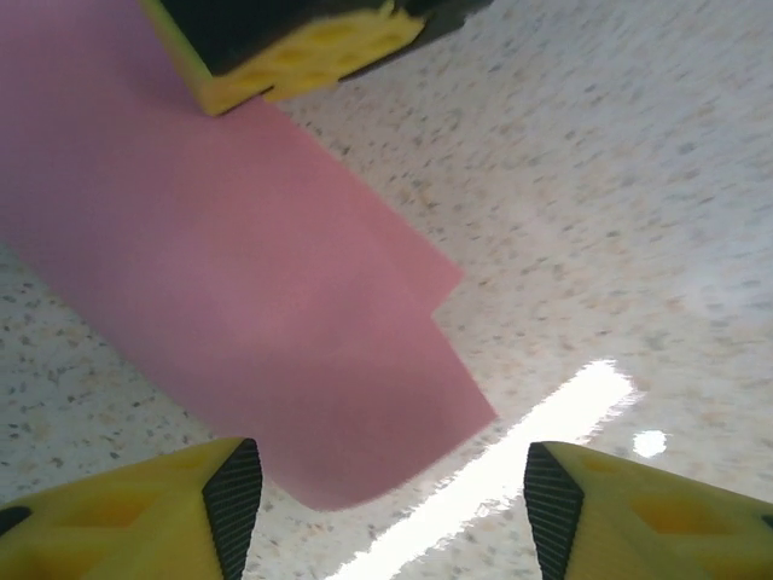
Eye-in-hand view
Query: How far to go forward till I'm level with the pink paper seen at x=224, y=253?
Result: 72 mm
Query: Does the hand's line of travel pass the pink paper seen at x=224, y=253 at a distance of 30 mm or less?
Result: no
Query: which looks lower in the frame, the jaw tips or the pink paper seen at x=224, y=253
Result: the jaw tips
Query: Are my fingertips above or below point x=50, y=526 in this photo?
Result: above
